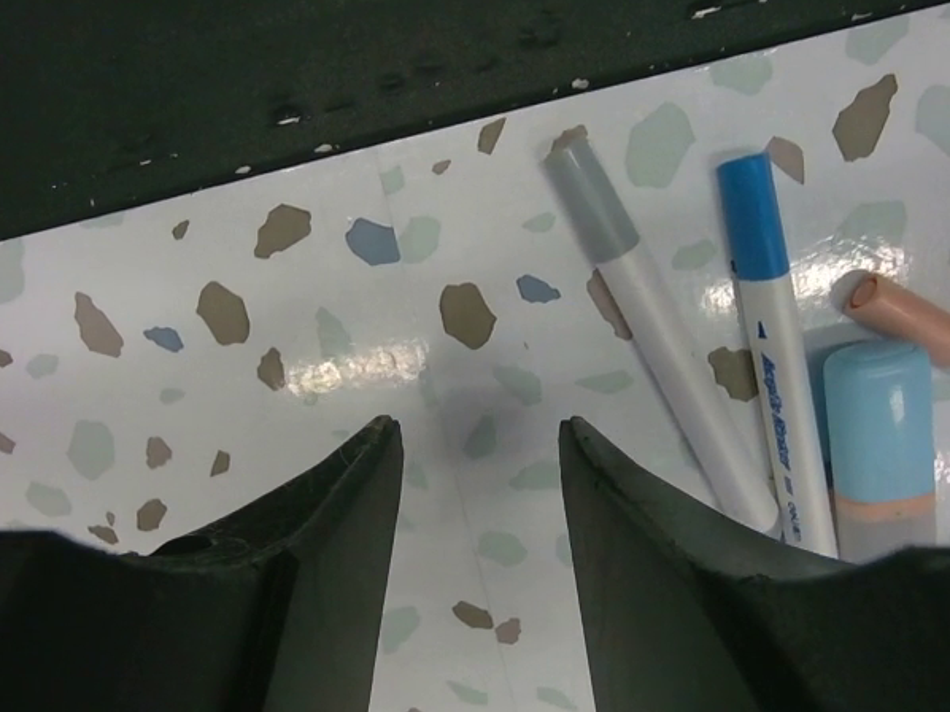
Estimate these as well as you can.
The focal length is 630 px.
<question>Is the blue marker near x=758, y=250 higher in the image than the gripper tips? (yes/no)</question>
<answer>Yes.</answer>
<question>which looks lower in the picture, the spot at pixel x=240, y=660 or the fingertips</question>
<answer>The spot at pixel x=240, y=660.</answer>
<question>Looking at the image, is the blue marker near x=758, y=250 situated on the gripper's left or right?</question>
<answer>right</answer>
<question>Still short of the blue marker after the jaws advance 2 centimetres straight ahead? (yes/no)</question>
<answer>Yes.</answer>
